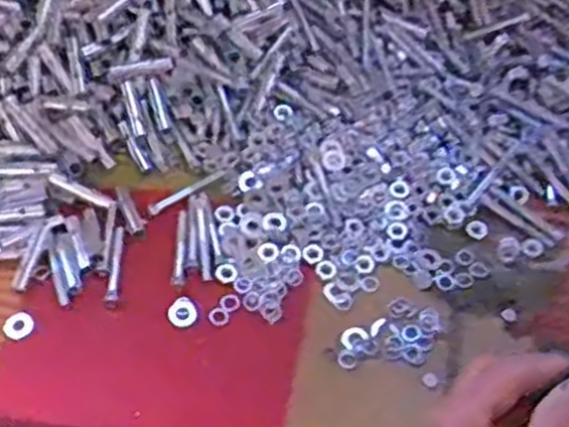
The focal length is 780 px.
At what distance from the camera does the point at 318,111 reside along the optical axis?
551mm

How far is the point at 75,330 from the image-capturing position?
476 mm

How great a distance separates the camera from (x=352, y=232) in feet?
1.692

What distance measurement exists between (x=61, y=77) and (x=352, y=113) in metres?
0.207

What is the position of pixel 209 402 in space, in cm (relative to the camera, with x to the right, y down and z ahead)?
(-4.3, 10.8, 44.7)

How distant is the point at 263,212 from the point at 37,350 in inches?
6.49

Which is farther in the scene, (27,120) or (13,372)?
(27,120)

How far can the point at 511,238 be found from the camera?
1.678 ft

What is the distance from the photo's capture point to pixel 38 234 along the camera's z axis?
50.5cm

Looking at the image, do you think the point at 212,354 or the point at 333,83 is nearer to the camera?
the point at 212,354

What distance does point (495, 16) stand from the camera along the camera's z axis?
1.997 ft

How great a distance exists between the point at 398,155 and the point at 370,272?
89mm

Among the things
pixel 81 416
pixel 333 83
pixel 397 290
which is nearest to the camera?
pixel 81 416

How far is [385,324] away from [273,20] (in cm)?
23.7

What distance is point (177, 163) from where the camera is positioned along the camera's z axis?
21.15 inches

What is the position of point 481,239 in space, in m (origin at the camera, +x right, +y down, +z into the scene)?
(0.130, 0.017, 0.515)

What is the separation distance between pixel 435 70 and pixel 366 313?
0.641 ft

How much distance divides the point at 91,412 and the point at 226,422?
0.077m

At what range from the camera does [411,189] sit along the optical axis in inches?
20.87

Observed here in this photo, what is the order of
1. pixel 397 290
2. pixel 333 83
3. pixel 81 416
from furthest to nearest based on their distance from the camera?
pixel 333 83 → pixel 397 290 → pixel 81 416

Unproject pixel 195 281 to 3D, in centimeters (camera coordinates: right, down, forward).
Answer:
(-5.6, 4.3, 49.2)

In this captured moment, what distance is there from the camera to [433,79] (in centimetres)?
56.7

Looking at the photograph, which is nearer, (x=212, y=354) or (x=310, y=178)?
(x=212, y=354)
